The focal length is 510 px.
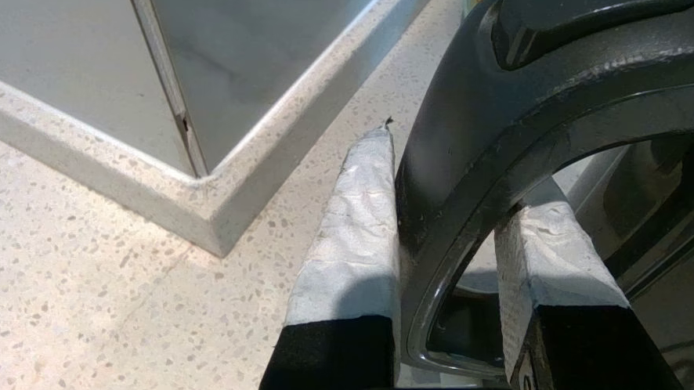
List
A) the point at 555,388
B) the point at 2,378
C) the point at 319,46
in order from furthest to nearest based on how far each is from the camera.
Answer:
the point at 319,46, the point at 2,378, the point at 555,388

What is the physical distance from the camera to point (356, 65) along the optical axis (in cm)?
34.7

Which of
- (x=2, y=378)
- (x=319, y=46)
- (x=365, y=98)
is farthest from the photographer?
(x=365, y=98)

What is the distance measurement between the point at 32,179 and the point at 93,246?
2.55 inches

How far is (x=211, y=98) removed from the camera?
0.24 meters

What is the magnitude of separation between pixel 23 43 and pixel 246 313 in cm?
16.7

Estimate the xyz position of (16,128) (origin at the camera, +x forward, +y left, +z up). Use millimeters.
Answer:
(302, 184, 38)

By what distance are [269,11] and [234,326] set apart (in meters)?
0.16

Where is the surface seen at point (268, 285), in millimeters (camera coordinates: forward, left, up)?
(279, 41, -48)

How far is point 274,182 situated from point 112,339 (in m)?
0.11

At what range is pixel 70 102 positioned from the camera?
0.894 ft

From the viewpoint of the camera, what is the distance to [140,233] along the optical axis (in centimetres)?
29.6

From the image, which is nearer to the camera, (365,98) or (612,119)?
(612,119)

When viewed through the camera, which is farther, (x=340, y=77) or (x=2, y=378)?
(x=340, y=77)

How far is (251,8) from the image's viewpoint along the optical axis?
23.6 centimetres

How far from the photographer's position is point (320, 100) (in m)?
0.32

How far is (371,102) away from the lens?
0.36 meters

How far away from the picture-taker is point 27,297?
0.895ft

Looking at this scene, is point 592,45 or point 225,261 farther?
point 225,261

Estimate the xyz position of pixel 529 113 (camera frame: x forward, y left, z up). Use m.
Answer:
(0.081, -0.030, 0.013)

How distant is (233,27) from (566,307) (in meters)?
0.20

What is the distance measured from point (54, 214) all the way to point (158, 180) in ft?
0.26

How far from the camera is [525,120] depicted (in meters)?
0.08
